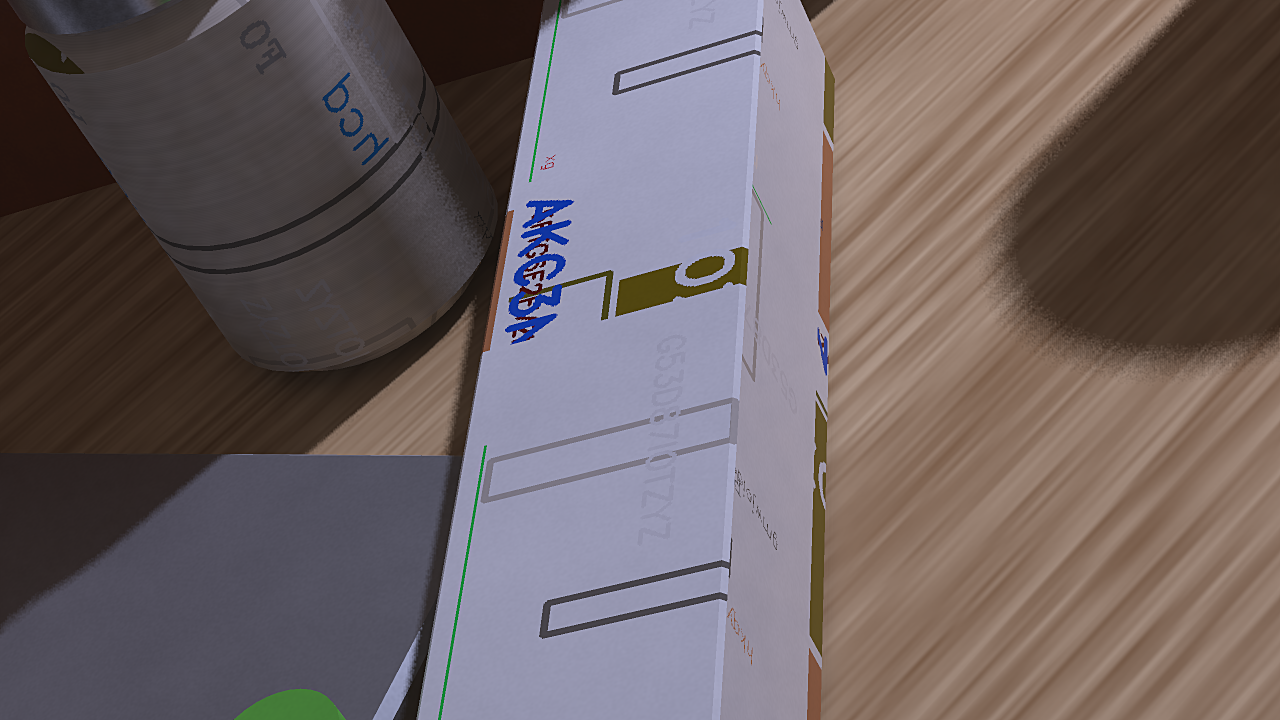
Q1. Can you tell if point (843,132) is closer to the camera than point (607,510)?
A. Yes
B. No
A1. B. No

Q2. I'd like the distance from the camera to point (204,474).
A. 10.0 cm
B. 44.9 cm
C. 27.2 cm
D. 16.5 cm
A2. B. 44.9 cm

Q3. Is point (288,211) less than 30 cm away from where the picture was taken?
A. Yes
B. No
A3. B. No

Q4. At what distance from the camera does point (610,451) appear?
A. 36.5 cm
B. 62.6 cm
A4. A. 36.5 cm

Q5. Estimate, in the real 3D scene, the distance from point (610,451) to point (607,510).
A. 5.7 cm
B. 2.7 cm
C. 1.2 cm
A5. C. 1.2 cm

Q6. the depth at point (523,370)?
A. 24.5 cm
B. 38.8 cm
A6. B. 38.8 cm

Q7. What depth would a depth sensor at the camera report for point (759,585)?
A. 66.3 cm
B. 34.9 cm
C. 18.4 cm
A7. B. 34.9 cm

